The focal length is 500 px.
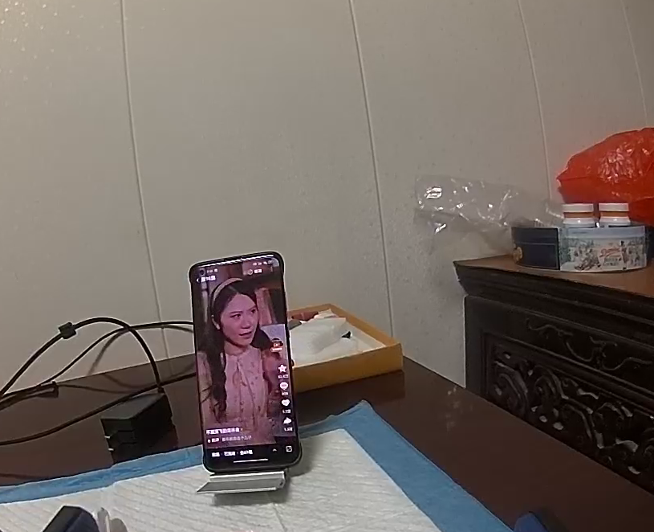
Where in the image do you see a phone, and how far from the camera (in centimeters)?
[245,362], 35.4 centimeters

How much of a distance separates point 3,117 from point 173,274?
1.320ft

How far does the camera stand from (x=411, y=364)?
55.8 centimetres

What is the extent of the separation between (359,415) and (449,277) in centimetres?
51.9

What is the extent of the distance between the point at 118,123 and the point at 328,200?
14.40 inches

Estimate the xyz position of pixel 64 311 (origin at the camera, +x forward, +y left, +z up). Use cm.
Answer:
(70.8, 41.6, -5.7)

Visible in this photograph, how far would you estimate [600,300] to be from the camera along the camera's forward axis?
56.5 centimetres

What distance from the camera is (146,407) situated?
42.1cm

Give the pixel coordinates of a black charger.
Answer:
[139,426]

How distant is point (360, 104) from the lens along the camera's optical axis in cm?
82.6

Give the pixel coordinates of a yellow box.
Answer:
[350,345]

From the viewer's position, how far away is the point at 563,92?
94.8 centimetres

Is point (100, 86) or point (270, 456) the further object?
point (100, 86)

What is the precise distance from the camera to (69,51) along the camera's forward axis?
0.69 m

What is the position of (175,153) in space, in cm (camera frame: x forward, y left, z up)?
(74.8, 23.5, 18.4)

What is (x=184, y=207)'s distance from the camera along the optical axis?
75.7 centimetres

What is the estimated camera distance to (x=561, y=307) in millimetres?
642

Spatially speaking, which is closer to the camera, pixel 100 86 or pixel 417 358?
pixel 100 86

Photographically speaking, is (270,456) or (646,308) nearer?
(270,456)

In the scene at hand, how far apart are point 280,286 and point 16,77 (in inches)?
25.70
